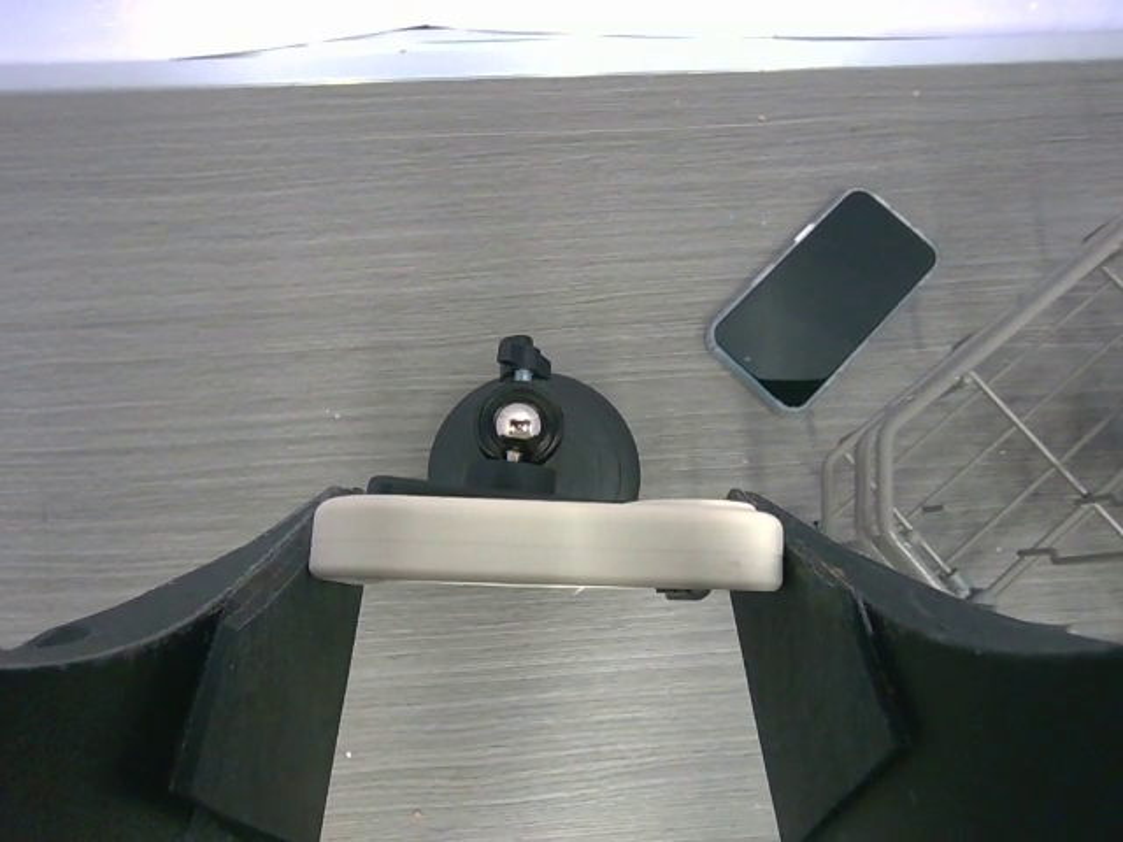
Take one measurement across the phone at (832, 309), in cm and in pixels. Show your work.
True size ~ 7.2 cm
Opposite edges: (778, 260), (866, 340)
Size in pixels = sqrt((866 - 778)**2 + (340 - 260)**2) = 119 px
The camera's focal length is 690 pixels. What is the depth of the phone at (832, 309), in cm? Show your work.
Distance from the camera = focal length * true size / size in pixels = 690 * 7.2 / 119 = 41.7 cm
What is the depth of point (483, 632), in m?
0.379
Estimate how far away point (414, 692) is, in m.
0.372
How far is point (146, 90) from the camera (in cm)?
45.5
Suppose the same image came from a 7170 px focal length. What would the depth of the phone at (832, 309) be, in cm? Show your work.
Distance from the camera = focal length * true size / size in pixels = 7170 * 7.2 / 119 = 433.8 cm
